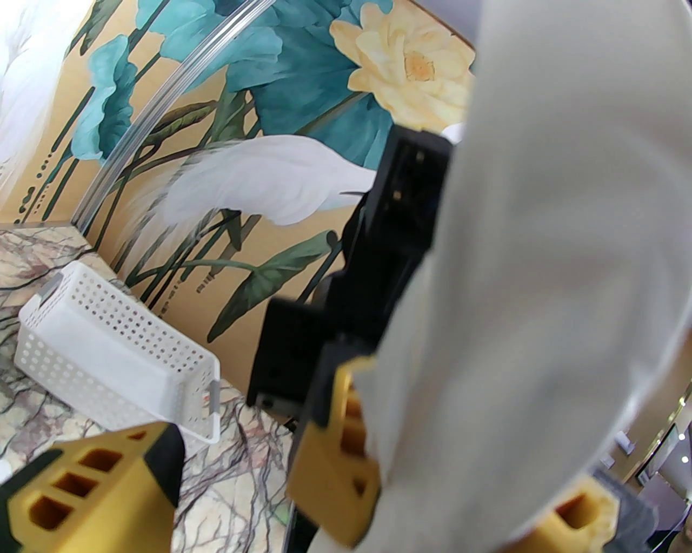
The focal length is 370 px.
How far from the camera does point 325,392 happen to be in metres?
0.11

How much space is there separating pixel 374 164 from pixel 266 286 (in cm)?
33.5

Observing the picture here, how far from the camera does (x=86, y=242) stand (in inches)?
26.96

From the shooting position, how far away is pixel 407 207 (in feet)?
0.40

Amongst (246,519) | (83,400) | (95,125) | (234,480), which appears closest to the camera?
(83,400)

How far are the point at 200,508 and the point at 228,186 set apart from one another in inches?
23.74

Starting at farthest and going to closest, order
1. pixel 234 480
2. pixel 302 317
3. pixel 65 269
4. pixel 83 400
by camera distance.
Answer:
pixel 234 480, pixel 65 269, pixel 83 400, pixel 302 317

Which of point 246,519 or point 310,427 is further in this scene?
point 246,519

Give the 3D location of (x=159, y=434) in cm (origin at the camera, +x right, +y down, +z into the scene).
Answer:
(-4.0, 4.4, 7.9)

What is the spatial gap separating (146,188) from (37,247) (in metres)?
0.29

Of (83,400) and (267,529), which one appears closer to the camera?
(83,400)

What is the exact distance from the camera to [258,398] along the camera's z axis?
0.540 feet

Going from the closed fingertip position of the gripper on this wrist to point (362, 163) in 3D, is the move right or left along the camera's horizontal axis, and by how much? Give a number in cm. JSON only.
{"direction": "right", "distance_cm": 10.3}

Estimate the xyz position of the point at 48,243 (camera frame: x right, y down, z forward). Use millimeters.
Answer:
(-520, -43, 558)

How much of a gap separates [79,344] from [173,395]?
0.588 ft

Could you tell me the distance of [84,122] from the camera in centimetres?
54.3

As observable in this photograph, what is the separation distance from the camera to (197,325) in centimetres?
76.3

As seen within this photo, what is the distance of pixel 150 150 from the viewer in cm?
72.8

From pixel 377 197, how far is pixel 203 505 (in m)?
0.46

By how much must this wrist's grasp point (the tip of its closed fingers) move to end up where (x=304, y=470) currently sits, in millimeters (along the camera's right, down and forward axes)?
(2, 17, 5)

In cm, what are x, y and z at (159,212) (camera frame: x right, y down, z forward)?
(-34.2, -11.7, 74.2)

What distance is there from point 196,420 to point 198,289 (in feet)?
1.12

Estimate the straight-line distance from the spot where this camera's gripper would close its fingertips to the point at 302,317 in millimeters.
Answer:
62

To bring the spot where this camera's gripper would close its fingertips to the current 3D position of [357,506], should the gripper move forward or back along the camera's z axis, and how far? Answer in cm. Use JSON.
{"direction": "back", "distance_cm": 1.8}

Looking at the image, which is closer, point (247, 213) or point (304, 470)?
point (304, 470)

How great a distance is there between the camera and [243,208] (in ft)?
2.41

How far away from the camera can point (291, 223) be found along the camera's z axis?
28.84 inches
